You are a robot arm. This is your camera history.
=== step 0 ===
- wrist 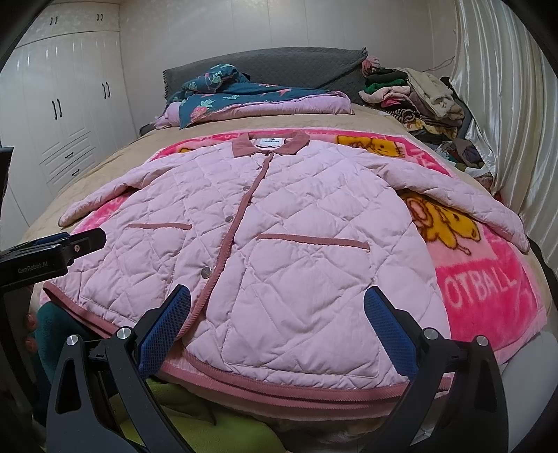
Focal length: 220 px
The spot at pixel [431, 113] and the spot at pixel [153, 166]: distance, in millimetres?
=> Estimated: 1879mm.
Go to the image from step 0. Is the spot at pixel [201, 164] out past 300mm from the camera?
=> yes
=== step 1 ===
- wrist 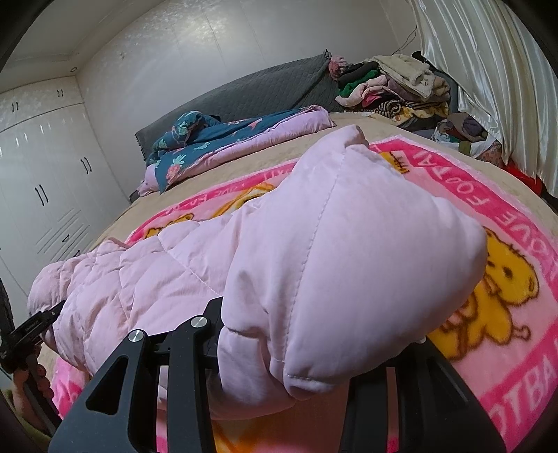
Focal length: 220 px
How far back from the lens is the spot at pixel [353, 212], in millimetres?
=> The camera is 64mm from the spot at pixel [353, 212].
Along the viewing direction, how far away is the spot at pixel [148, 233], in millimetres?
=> Somewhere near 628mm.
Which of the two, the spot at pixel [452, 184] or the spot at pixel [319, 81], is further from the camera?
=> The spot at pixel [319, 81] is the more distant one.
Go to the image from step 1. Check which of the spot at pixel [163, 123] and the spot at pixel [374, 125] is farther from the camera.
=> I think the spot at pixel [163, 123].
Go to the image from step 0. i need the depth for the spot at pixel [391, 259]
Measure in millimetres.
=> Depth: 225mm.
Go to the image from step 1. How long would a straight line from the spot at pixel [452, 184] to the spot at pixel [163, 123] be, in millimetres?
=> Around 2333mm.
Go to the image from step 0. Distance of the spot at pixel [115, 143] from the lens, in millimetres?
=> Looks like 1934mm.
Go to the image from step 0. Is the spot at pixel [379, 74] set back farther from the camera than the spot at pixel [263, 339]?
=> yes
